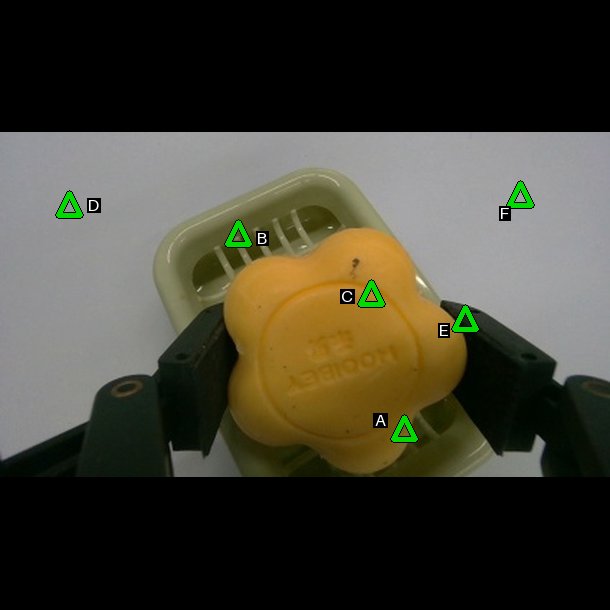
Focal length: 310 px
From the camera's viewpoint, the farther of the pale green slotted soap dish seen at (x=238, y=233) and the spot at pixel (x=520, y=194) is the spot at pixel (x=520, y=194).
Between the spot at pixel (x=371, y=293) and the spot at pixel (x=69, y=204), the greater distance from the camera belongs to the spot at pixel (x=69, y=204).
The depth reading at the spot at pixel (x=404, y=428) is 7.3cm.
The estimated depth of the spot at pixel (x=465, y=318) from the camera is 8.2cm.
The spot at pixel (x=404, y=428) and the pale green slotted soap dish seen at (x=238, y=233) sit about 9.2cm from each other.
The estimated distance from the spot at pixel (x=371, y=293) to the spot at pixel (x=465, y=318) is 3.3cm.
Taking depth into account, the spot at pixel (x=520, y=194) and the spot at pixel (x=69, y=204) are 22.9cm apart.
